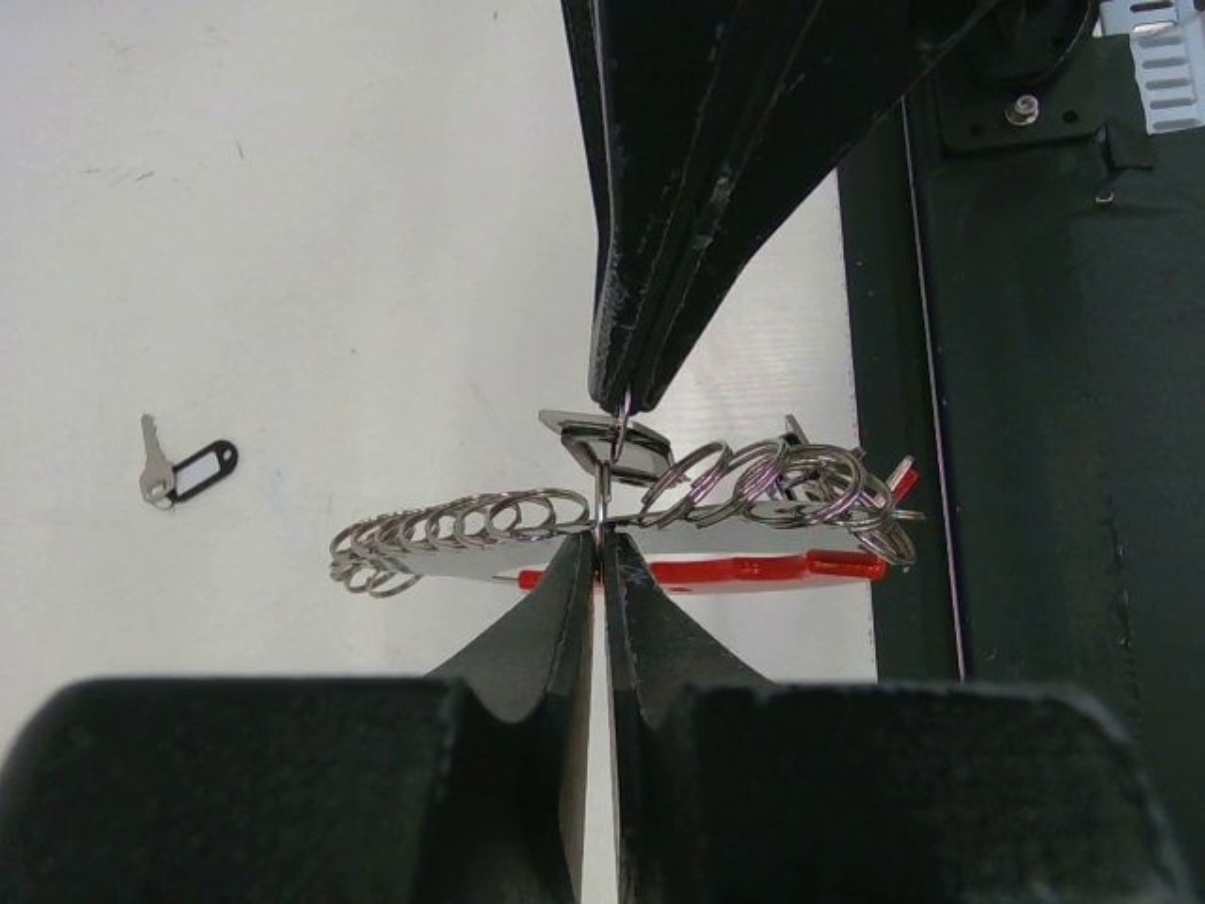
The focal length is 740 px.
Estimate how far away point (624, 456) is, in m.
0.15
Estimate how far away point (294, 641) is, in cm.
37.6
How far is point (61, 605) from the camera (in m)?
0.41
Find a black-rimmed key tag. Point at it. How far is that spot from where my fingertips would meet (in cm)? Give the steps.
Where the fingertips would meet: pixel (598, 549), depth ~ 14.9 cm
Black-rimmed key tag: pixel (215, 462), depth ~ 40.4 cm
Forward = object depth - fingertip depth = 40.4 - 14.9 = 25.5 cm
Right of the fingertips ~ -21.4 cm
Down from the fingertips ~ -1.8 cm
Distance = sqrt(forward**2 + right**2 + down**2) = sqrt(25.5**2 + (-21.4)**2 + (-1.8)**2) = 33.3 cm
